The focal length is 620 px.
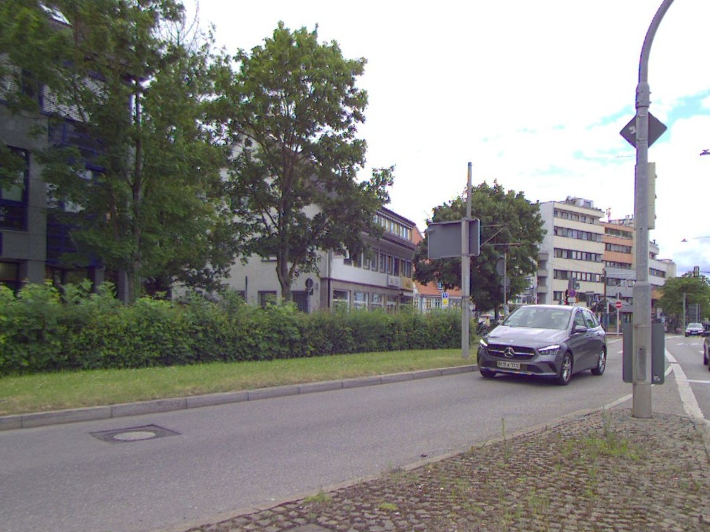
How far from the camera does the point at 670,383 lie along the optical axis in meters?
11.9

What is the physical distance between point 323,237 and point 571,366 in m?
18.1

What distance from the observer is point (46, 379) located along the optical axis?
369 inches

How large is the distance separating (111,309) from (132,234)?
7993 mm

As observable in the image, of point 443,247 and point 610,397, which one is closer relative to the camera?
point 610,397

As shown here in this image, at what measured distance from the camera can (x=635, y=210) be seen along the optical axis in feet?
25.9

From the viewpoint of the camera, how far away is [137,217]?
67.0ft

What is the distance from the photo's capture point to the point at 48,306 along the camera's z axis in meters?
12.1

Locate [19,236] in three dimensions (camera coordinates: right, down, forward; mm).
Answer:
(-11612, -959, 22036)

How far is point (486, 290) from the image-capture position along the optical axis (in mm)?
48838

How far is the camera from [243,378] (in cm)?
953

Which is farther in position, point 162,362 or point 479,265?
point 479,265

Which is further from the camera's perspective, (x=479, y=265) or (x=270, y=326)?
(x=479, y=265)

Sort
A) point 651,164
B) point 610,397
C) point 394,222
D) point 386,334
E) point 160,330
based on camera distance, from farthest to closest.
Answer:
point 394,222 > point 386,334 > point 160,330 > point 610,397 > point 651,164

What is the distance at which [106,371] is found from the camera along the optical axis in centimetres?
1045

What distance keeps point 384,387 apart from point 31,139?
18225mm

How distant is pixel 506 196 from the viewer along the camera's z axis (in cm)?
4678

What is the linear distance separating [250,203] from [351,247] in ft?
18.2

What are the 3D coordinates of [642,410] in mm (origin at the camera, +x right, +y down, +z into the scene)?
(3628, 1748, 7697)

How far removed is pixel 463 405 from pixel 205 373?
12.9ft

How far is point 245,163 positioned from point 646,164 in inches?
748

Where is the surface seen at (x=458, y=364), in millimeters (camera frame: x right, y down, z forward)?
(2290, 2079, 13624)

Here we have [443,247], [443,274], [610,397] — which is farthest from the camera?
[443,274]
